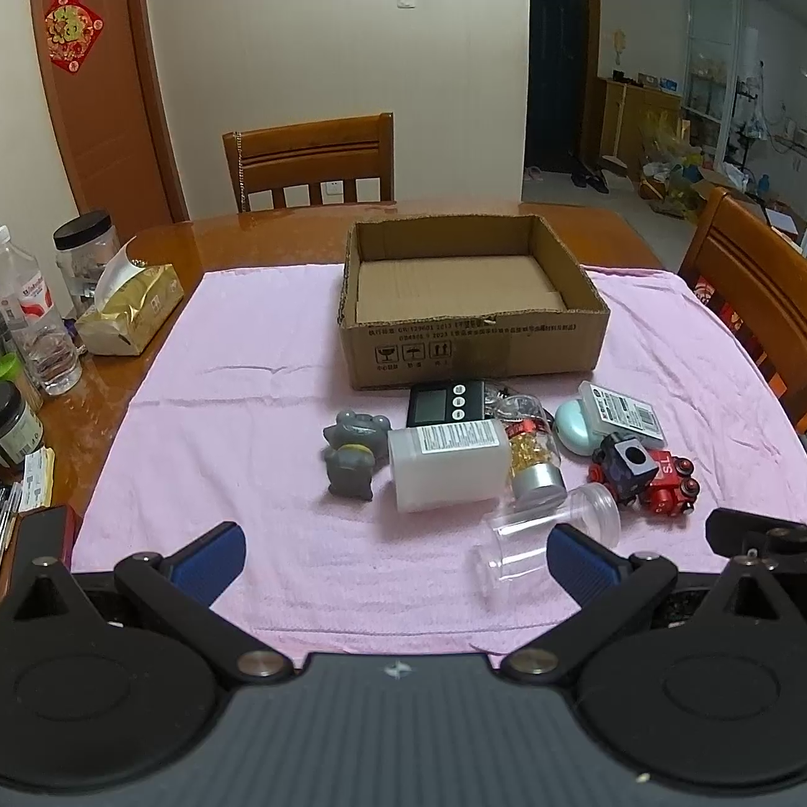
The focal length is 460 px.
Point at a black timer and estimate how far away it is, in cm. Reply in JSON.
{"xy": [438, 401], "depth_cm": 41.2}
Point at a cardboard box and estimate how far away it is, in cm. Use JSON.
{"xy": [441, 298], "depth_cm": 52.3}
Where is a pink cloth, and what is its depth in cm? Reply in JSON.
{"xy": [221, 432], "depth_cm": 41.3}
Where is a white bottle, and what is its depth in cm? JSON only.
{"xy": [21, 290], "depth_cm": 37.2}
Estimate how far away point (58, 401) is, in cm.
46.0
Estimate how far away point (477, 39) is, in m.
1.55
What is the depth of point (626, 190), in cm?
304.1
